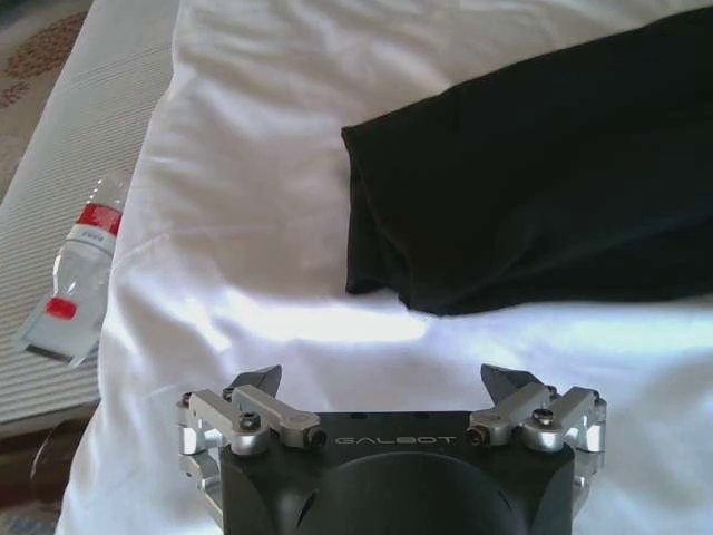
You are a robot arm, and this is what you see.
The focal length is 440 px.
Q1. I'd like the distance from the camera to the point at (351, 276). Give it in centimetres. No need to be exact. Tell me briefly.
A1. The camera is 26 cm from the point at (351, 276).

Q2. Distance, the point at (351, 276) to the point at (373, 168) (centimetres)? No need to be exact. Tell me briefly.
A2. 9 cm

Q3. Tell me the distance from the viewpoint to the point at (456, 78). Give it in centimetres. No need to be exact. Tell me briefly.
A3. The point at (456, 78) sits about 36 cm away.

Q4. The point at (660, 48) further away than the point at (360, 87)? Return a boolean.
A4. false

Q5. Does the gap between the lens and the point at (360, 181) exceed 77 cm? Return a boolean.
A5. false

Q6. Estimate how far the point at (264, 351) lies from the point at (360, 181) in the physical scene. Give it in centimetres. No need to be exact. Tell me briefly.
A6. I get 13 cm.

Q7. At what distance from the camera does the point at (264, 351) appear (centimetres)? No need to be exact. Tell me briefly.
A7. 25 cm or so.

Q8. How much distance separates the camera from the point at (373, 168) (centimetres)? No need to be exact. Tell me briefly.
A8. 30 cm.

